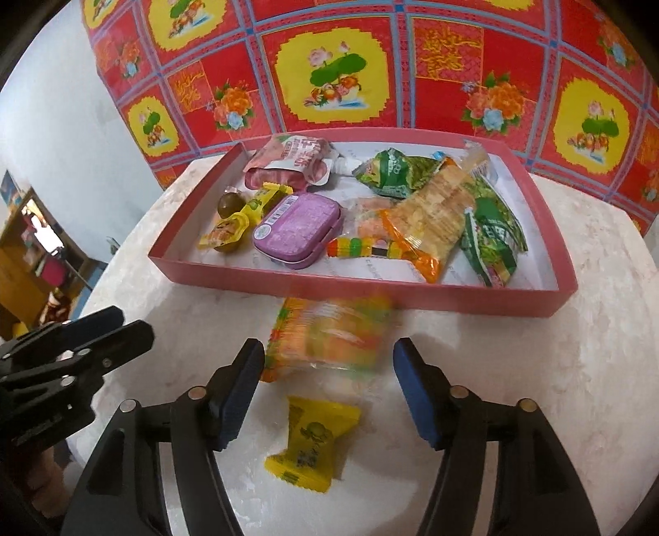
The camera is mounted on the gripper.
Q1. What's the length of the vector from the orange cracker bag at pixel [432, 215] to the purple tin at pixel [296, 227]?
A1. Roughly 8.6 cm.

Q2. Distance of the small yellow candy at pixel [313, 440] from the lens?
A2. 9.0 cm from the camera.

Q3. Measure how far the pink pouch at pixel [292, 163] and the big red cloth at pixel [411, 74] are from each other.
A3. Around 14.6 cm.

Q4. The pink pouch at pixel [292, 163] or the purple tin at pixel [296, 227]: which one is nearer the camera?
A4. The purple tin, I think.

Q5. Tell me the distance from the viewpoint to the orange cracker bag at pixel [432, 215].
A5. 14.3 cm.

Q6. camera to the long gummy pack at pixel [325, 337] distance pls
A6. It's 11.2 cm away.

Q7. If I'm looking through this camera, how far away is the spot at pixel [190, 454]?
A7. Roughly 4.6 cm from the viewpoint.

